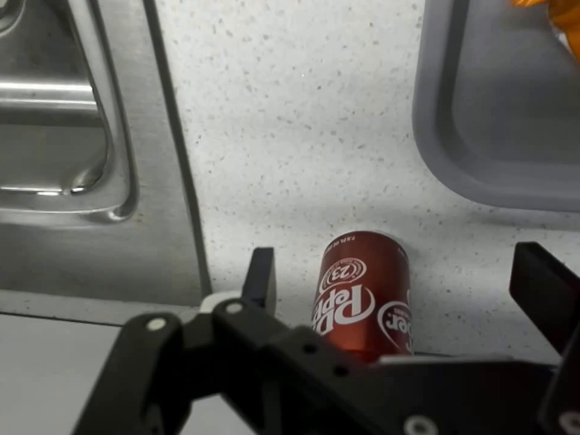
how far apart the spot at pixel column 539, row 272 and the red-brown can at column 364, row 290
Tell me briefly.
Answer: Around 10.9 cm.
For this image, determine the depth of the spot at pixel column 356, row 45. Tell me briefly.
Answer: Looks like 21.6 cm.
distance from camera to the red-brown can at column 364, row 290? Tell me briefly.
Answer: 23.5 cm or so.
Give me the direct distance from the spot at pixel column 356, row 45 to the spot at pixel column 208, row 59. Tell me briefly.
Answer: Looks like 7.8 cm.
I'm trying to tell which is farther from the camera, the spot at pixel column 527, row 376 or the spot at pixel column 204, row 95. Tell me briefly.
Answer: The spot at pixel column 204, row 95 is further.
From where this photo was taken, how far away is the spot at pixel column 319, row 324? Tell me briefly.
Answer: The spot at pixel column 319, row 324 sits about 23.3 cm away.
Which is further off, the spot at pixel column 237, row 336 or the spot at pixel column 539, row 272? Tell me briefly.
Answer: It's the spot at pixel column 539, row 272.
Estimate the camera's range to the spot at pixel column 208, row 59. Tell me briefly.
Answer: Approximately 23.5 cm.
